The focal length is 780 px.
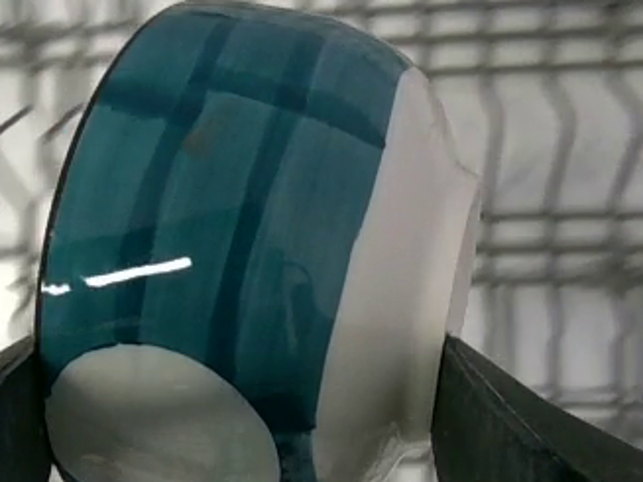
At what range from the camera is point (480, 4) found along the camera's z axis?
37.8 centimetres

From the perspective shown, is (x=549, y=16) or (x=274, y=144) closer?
(x=274, y=144)

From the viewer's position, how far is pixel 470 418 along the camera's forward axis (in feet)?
0.386

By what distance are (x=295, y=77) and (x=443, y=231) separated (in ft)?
0.114

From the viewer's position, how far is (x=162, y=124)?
0.118 metres

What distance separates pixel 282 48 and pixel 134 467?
0.235ft

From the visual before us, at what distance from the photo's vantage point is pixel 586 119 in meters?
0.373

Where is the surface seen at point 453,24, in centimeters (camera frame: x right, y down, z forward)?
(6.3, -10.4, 37.9)

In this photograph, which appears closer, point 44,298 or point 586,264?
point 44,298

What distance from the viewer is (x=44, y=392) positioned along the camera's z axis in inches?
5.06

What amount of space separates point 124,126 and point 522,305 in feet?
0.930

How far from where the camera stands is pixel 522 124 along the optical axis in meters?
0.375

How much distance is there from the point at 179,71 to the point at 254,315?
0.041m

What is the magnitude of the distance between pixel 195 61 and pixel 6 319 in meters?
0.312

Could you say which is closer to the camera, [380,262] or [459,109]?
[380,262]

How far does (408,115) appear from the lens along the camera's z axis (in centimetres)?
12.6

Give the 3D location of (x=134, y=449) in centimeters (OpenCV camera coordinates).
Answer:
(-3.0, 3.3, 12.1)

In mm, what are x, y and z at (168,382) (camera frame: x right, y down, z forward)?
(-23, 21, 115)

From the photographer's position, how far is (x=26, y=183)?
39.5cm

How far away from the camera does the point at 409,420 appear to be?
134 millimetres

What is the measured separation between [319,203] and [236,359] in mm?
26
